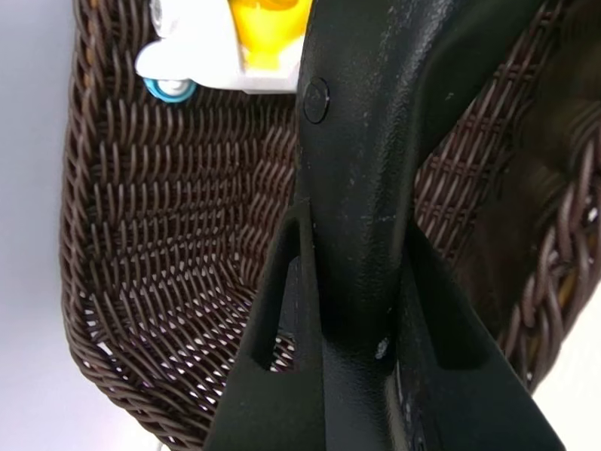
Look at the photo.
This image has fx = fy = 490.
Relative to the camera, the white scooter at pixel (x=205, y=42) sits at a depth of 178 mm.
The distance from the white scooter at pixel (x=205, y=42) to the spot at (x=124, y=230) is 105 mm.
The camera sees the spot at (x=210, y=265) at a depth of 291 mm.
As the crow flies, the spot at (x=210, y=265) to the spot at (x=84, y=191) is 95 mm.
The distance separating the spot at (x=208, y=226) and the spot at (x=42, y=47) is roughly 123 mm.
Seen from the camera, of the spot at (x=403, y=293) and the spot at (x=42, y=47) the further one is the spot at (x=42, y=47).
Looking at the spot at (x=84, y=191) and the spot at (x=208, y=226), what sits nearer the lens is the spot at (x=84, y=191).
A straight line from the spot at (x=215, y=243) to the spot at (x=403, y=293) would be 202 mm long.
